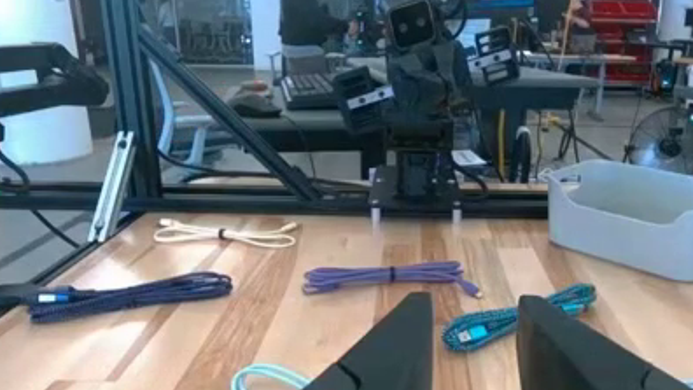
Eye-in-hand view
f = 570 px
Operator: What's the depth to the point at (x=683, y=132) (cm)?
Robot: 399.6 cm
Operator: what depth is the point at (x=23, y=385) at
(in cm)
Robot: 42.5 cm
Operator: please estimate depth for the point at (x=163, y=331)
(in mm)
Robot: 491 mm
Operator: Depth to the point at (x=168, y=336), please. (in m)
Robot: 0.482 m
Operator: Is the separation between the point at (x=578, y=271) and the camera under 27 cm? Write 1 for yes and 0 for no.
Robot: 0
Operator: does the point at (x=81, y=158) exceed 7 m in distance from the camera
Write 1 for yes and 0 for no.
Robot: 0
